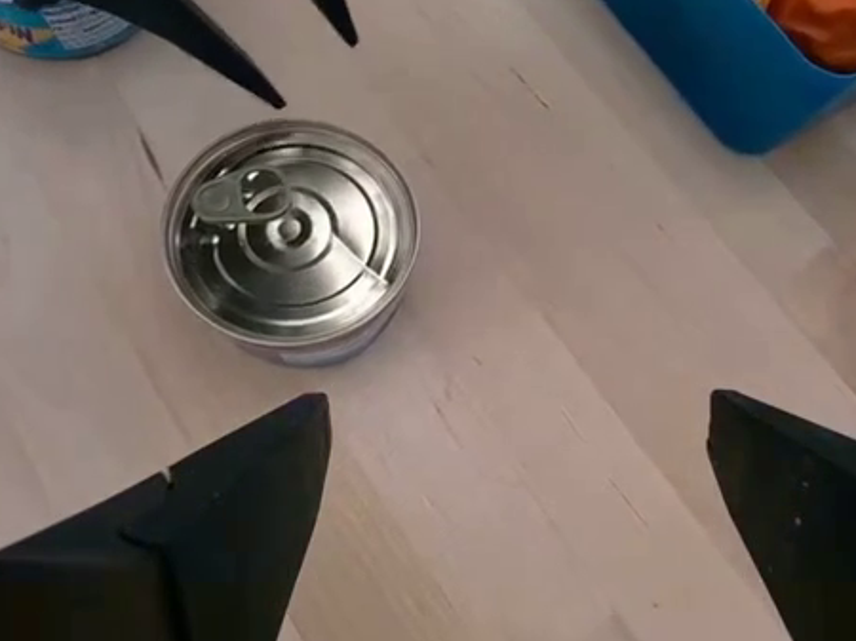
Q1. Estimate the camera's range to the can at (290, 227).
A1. 21.1 centimeters

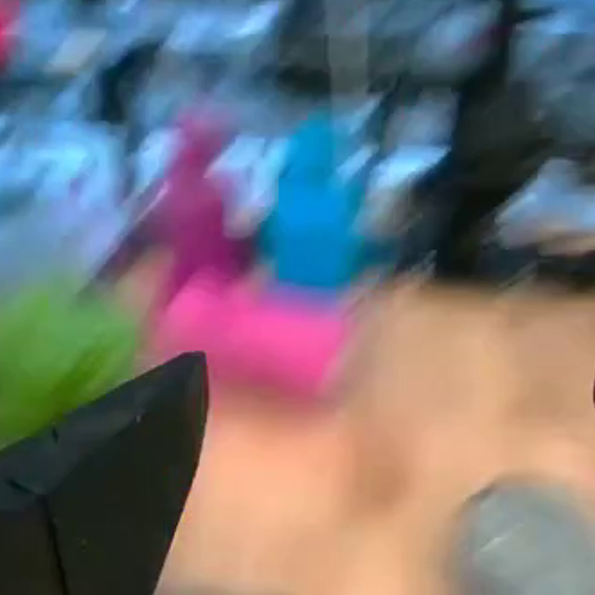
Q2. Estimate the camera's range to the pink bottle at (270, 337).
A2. 44.9 centimeters

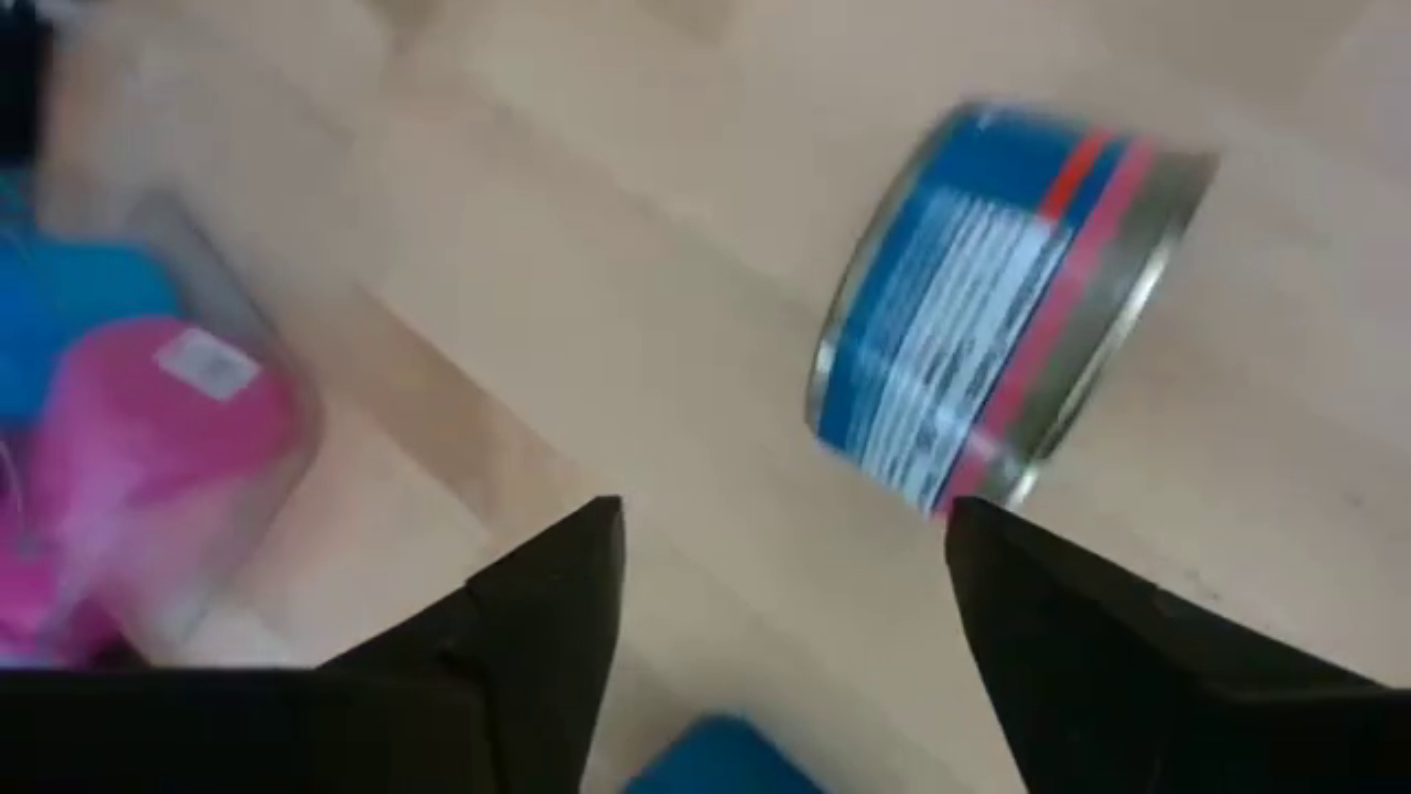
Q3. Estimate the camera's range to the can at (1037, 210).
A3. 13.1 centimeters

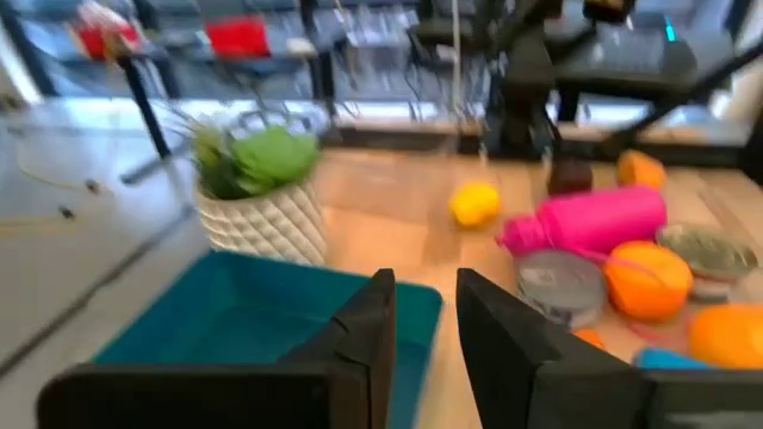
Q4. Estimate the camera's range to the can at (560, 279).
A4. 38.8 centimeters

